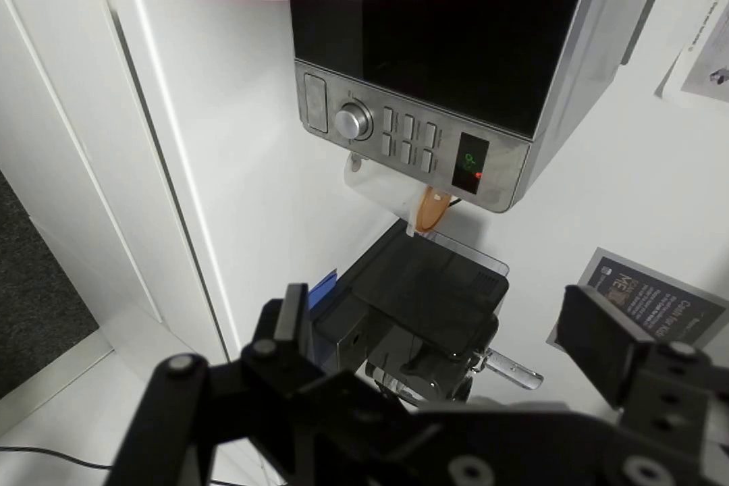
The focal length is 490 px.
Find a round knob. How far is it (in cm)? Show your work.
Location: (352, 119)
Edge pixels: (340, 110), (364, 134)
Span in the image = √((364 − 340)² + (134 − 110)²) = 34 px
Real span ≈ 3.1 cm
Distance from the camera = focal length × real span ÷ span in the image = 490 × 3.1 ÷ 34 = 44.7 cm
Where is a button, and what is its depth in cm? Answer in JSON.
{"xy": [430, 127], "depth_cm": 40.8}
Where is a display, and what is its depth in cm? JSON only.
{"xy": [472, 146], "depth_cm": 39.4}
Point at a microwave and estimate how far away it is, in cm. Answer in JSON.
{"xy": [451, 86], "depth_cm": 37.6}
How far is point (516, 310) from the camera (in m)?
1.137
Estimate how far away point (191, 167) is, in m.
0.466
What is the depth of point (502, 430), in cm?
8.8
